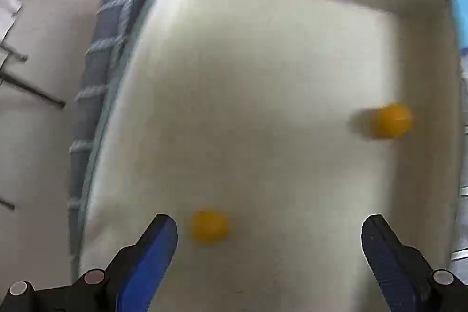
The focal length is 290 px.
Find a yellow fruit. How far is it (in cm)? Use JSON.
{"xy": [209, 226], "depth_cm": 15.1}
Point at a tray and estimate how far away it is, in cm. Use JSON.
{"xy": [256, 66], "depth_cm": 18.9}
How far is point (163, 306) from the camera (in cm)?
15.7
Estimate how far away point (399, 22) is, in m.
0.192
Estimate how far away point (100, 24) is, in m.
0.211
